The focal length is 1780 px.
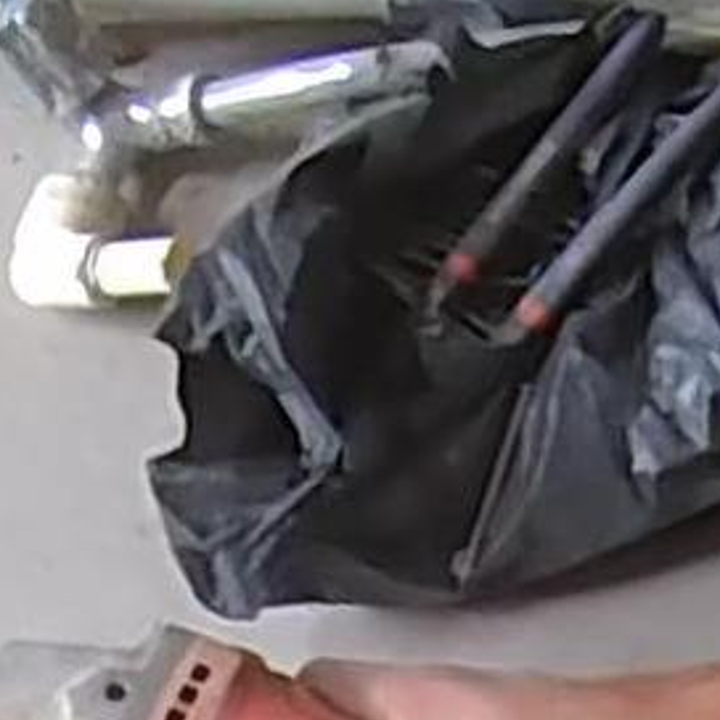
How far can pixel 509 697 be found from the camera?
1.636ft

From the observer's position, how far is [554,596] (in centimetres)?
65.1

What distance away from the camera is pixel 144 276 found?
0.681 meters

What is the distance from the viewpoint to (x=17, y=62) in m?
0.705

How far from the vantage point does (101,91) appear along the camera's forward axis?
2.405 feet

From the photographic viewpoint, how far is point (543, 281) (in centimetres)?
63.9

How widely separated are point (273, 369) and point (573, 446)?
0.111 meters

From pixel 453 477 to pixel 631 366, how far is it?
0.075 m

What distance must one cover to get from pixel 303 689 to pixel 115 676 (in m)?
0.056

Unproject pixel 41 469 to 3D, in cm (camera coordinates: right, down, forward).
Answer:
(-12.3, 4.2, 68.7)

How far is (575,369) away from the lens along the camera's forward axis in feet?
2.066

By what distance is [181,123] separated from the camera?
2.370 feet

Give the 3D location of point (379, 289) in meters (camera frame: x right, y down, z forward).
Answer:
(0.007, -0.026, 0.662)

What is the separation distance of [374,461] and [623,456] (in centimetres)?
8.7

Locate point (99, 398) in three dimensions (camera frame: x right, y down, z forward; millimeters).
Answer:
(-103, 15, 702)

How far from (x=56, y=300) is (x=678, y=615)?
0.267 m

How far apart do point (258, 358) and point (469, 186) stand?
0.129m

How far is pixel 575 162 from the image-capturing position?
0.674m
